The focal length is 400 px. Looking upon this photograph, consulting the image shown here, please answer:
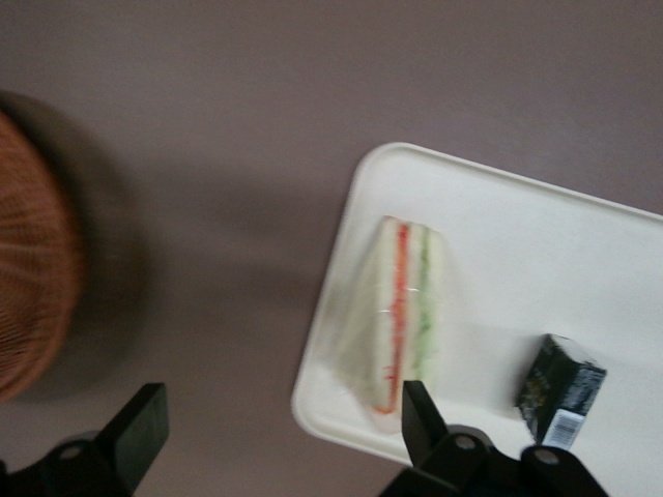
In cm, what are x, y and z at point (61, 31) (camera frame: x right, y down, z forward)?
(-22.4, -18.3, 32.9)

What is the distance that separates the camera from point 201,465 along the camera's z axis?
0.398 metres

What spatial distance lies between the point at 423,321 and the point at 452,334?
7.6cm

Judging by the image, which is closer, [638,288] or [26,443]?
[638,288]

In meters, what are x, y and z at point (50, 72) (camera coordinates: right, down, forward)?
(-0.239, -0.152, 0.337)

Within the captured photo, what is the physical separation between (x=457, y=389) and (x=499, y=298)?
8.9cm

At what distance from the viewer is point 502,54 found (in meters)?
0.297

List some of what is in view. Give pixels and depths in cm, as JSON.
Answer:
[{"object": "sandwich", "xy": [399, 312], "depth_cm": 27.8}]

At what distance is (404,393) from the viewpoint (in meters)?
0.137

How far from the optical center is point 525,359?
33.9 cm

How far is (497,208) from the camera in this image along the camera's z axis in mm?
318

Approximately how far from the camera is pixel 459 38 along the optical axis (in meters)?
0.298

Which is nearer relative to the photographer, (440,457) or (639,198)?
(440,457)

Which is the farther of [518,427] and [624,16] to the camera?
[518,427]

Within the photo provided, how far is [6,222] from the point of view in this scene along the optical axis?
351 mm

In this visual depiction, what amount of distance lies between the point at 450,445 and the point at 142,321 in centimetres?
34.2

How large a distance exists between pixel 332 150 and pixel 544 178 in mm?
168

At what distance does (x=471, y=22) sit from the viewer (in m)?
0.295
